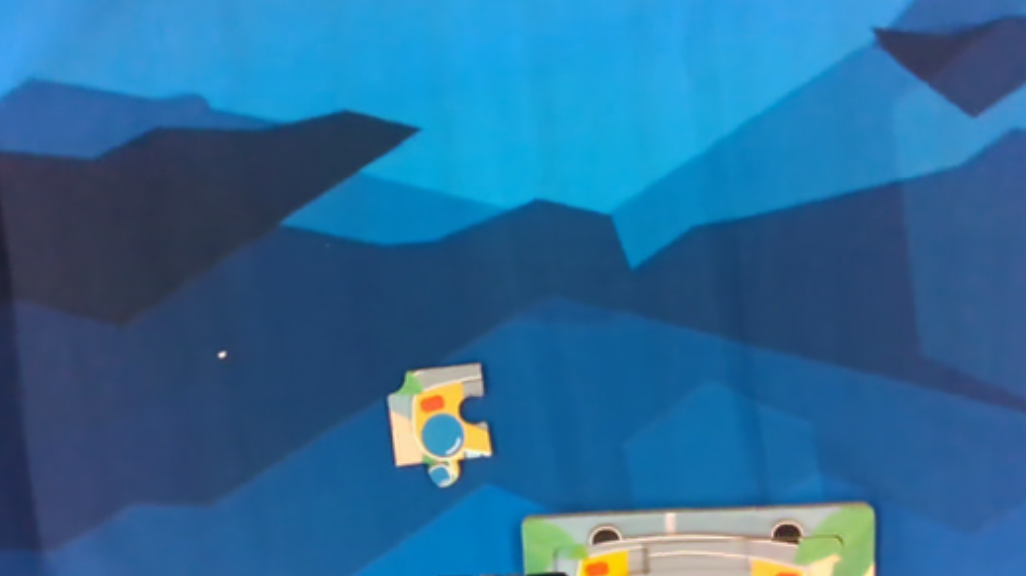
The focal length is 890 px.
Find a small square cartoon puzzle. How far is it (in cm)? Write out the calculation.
Location: (439, 440)
Edge pixels: (432, 370), (447, 485)
Size in the image = √((447 - 432)² + (485 - 370)²) = 116 px
True size ≈ 5.0 cm
Distance from the camera = focal length × true size / size in the image = 890 × 5.0 / 116 = 38.4 cm
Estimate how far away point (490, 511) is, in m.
0.382
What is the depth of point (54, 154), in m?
0.362
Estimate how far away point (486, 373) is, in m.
0.373
